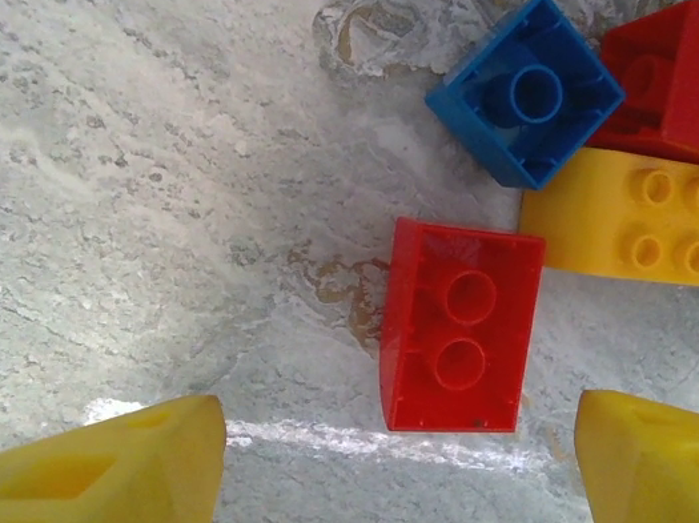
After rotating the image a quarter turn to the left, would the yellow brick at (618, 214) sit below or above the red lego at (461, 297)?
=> Above
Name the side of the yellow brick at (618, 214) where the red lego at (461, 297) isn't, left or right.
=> Right
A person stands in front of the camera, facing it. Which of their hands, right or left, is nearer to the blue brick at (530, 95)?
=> Left
